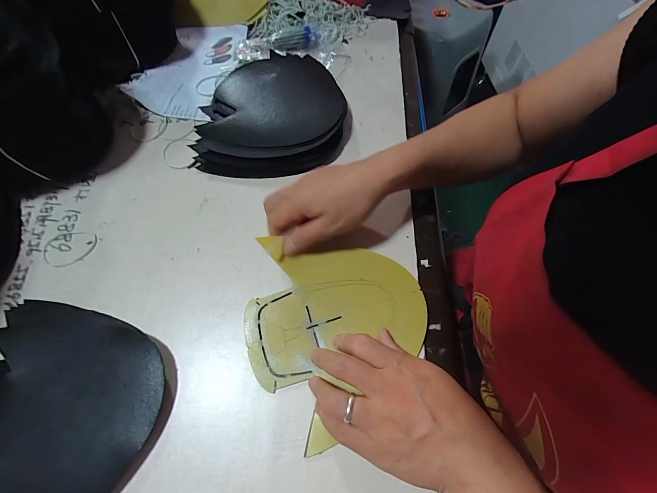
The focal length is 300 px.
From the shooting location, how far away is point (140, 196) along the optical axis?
37.3 cm

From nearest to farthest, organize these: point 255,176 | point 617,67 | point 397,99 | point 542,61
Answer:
point 617,67 < point 255,176 < point 397,99 < point 542,61

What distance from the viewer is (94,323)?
29.8cm

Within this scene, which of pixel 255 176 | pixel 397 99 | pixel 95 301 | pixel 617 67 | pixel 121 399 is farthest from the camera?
pixel 397 99

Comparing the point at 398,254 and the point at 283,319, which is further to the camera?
the point at 398,254

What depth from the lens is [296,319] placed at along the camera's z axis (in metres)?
0.296

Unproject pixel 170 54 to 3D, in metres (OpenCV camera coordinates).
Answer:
(-0.261, -0.318, 0.489)

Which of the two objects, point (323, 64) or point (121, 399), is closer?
point (121, 399)

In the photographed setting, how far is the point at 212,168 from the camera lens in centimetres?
38.5

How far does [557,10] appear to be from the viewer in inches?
39.77

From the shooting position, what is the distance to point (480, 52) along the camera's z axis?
1.091 meters

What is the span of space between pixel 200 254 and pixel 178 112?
0.239 m

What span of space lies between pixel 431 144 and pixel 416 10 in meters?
1.036

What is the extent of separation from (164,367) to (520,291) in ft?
0.999

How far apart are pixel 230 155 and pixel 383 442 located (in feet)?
1.135

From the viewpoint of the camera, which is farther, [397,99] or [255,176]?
[397,99]

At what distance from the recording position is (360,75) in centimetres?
45.7

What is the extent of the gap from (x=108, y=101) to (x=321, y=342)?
1.575 feet

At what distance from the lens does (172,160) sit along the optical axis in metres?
0.396

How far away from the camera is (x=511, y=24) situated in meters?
1.084

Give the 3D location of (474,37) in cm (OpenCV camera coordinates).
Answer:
(50.0, -71.5, 101.1)

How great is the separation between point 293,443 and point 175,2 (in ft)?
2.158

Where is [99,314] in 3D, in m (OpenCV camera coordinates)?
(-0.236, 0.070, 0.304)
